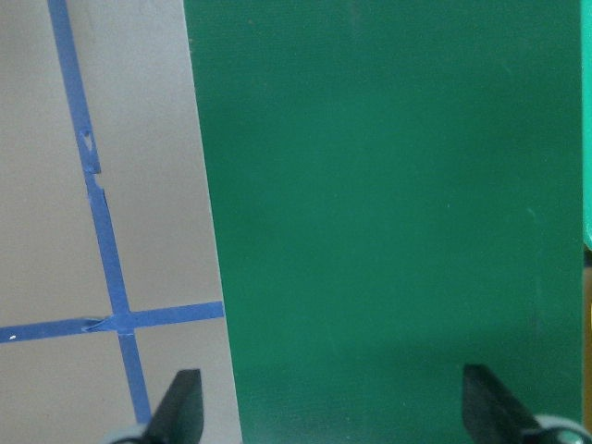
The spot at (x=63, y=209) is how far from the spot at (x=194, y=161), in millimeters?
81mm or so.
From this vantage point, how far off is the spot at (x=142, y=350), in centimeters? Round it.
26cm.
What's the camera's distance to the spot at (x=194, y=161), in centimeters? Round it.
It's about 24cm away.
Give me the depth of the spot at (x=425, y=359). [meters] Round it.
That's 0.18m.
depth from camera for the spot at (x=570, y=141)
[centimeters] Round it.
17cm from the camera.
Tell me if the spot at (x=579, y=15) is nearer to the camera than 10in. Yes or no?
Yes.
